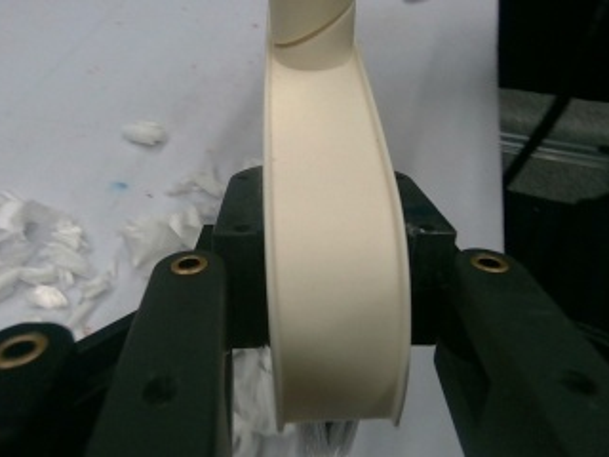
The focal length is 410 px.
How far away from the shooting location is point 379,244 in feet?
0.249

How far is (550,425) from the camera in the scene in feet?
0.158

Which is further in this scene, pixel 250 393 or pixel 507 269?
pixel 250 393

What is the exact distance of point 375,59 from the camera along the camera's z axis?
33.8 cm

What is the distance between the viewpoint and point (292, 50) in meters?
0.098

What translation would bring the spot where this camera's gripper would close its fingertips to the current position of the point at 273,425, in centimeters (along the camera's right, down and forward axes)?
(-1.5, 8.4, 5.8)

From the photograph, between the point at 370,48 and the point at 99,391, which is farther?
the point at 370,48

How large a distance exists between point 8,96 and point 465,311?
369mm

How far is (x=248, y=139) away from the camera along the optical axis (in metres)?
0.279

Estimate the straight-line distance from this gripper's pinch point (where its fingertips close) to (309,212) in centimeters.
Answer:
3.0

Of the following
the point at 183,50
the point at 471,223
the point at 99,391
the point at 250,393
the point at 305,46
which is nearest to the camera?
the point at 99,391

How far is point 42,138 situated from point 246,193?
25.5 cm

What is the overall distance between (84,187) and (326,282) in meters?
0.231

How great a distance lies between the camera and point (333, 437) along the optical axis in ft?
0.540

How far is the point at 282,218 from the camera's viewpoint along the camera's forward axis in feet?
0.253

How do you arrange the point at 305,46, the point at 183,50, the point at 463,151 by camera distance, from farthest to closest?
the point at 183,50 → the point at 463,151 → the point at 305,46

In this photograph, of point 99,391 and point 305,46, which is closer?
point 99,391

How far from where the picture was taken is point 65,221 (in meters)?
0.237

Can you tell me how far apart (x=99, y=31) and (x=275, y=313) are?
1.302 ft

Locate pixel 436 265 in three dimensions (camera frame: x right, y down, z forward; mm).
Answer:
(26, 7, 82)

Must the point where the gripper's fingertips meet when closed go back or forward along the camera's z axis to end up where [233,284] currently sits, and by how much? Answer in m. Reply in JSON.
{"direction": "back", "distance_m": 0.026}

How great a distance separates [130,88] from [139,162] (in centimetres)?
8.7

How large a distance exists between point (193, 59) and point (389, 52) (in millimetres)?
163

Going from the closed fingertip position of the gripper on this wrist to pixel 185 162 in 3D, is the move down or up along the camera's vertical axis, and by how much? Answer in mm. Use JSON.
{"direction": "up", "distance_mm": 38}

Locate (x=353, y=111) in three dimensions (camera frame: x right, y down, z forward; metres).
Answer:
(0.011, -0.026, 0.091)

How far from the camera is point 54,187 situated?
25.3 cm

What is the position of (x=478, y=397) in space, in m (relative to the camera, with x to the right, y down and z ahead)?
(0.029, 0.028, 0.068)
